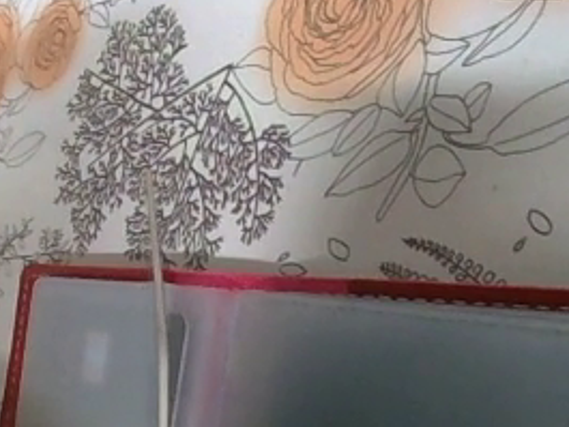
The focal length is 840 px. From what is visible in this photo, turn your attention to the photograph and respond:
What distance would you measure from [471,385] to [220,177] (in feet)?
0.239

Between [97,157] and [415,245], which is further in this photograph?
[97,157]

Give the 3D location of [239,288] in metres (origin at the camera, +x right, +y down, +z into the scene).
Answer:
(-0.008, 0.014, 0.154)

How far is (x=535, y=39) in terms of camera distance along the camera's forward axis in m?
0.131

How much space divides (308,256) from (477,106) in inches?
1.46

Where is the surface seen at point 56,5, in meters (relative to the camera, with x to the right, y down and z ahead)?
(-0.064, -0.059, 0.237)

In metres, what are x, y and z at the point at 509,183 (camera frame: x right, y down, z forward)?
(0.032, -0.004, 0.127)

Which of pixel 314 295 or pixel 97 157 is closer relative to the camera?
pixel 314 295

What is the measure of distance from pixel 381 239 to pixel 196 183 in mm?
50

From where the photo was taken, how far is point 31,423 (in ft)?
0.607

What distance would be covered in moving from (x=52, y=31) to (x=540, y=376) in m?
0.174

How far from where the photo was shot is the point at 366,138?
0.148 meters

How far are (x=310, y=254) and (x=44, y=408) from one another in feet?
0.254

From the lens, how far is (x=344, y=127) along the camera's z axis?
0.498ft

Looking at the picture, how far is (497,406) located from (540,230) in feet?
0.084

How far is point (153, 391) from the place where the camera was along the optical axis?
0.158 meters

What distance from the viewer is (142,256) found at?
181mm

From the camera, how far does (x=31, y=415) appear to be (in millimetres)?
186

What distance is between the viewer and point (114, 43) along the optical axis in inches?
8.29

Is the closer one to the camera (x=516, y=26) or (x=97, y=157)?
(x=516, y=26)

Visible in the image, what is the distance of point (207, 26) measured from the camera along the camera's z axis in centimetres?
18.6
